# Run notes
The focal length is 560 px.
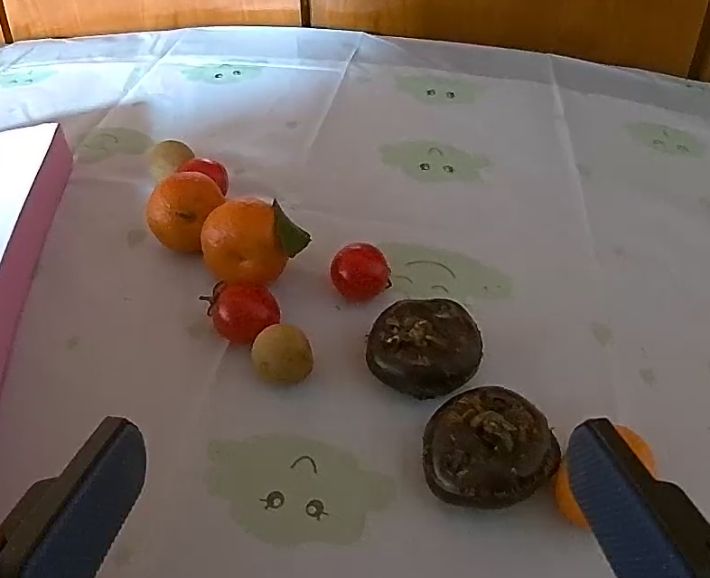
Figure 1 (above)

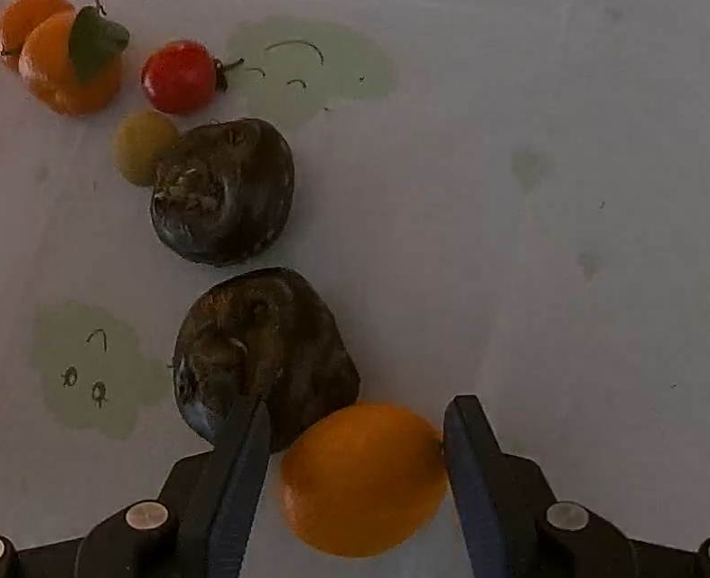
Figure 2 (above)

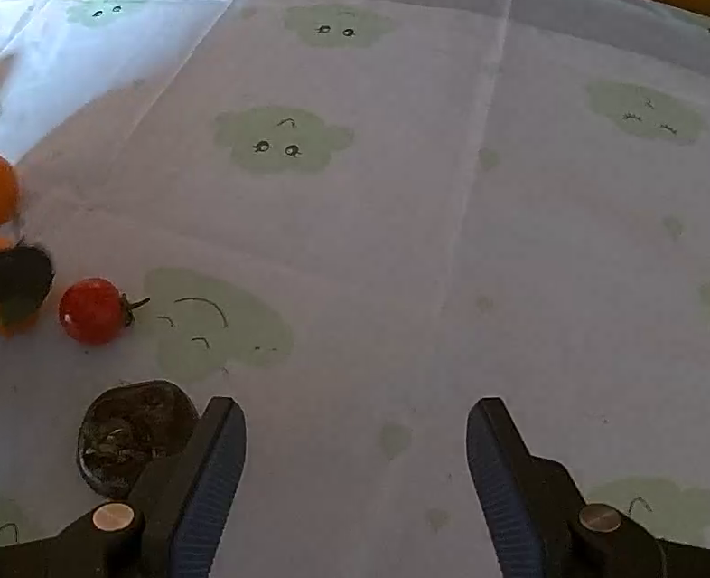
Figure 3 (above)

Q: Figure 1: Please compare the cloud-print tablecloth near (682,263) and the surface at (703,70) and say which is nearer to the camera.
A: the cloud-print tablecloth near (682,263)
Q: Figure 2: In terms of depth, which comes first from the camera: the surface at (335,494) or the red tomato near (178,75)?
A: the surface at (335,494)
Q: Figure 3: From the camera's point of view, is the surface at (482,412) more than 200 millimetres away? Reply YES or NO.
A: NO
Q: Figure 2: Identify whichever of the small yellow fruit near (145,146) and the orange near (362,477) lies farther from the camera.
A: the small yellow fruit
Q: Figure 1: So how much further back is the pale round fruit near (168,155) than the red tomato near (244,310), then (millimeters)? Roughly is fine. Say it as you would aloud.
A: seventy-three millimetres
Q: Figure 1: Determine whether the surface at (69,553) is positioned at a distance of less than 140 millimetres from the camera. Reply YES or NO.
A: YES
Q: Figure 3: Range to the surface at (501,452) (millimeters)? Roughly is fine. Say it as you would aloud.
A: ninety-five millimetres
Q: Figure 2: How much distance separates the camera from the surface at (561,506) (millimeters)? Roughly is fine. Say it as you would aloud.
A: seventy-nine millimetres
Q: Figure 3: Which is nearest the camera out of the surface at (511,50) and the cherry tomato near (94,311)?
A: the cherry tomato near (94,311)
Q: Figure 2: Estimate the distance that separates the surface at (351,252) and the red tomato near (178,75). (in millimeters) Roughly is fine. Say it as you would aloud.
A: eighty-one millimetres
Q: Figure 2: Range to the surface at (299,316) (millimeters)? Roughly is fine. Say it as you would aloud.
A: one hundred thirty-four millimetres
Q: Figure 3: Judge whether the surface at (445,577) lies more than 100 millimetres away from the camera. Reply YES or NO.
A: YES
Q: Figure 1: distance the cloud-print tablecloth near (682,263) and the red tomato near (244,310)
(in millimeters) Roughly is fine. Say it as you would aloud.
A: two hundred thirty-eight millimetres
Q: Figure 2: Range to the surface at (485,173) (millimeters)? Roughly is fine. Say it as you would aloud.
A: one hundred forty-eight millimetres
